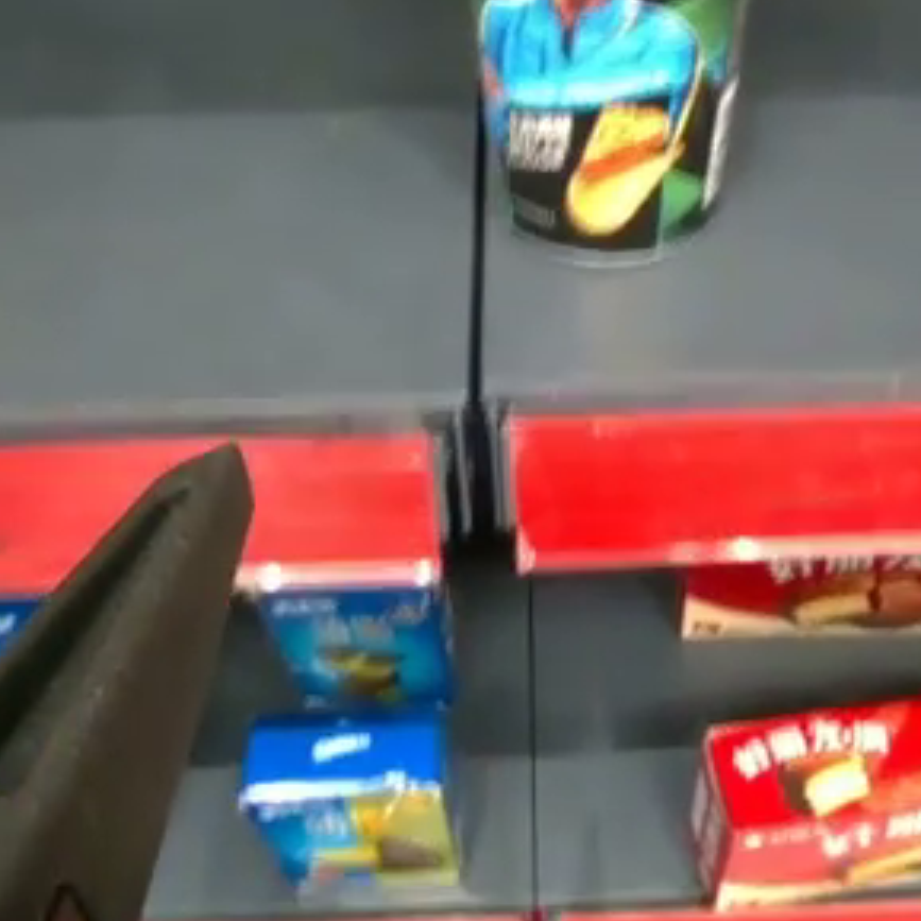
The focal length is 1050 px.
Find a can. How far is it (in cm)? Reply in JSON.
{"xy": [610, 17], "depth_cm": 25.0}
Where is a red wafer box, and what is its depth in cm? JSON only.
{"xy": [887, 791], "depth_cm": 52.8}
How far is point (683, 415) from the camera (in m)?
0.27
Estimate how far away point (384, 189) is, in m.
0.33
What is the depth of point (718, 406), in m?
0.27
